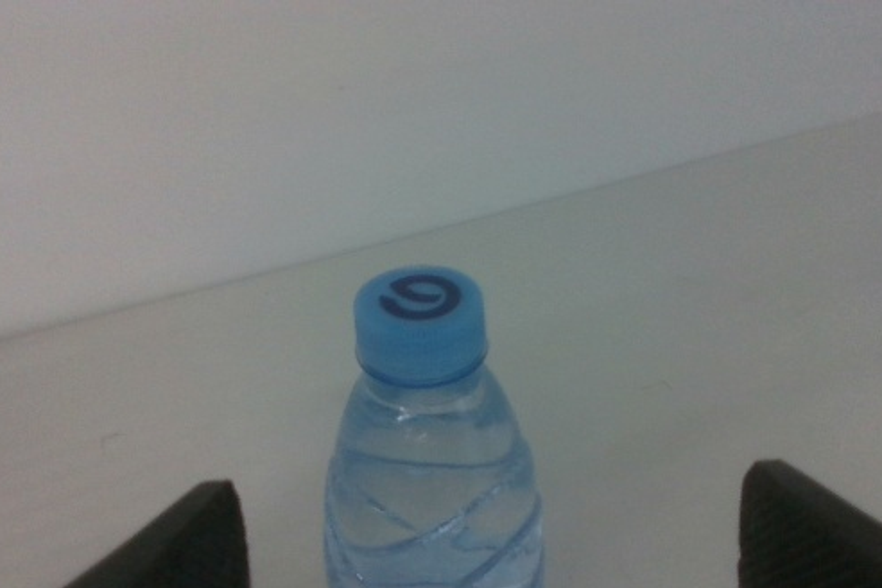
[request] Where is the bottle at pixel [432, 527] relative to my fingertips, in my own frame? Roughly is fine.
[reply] Left 0.01 meters, down 0.05 meters, forward 0.07 meters.
